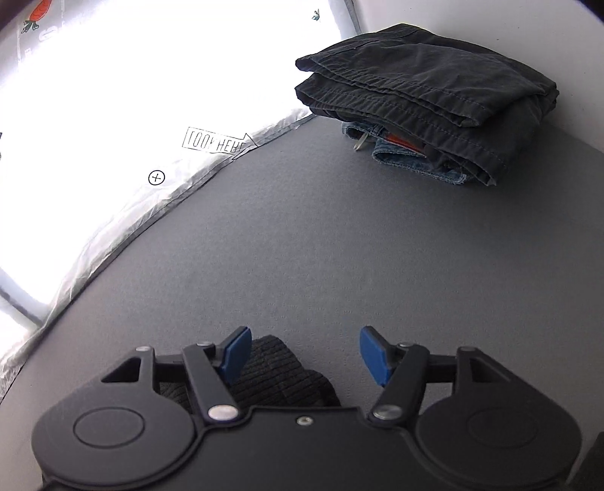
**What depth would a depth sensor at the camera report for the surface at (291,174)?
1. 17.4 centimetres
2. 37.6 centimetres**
2

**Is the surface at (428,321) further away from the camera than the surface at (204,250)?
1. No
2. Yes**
1

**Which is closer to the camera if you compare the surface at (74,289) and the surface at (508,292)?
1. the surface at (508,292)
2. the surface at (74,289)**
1

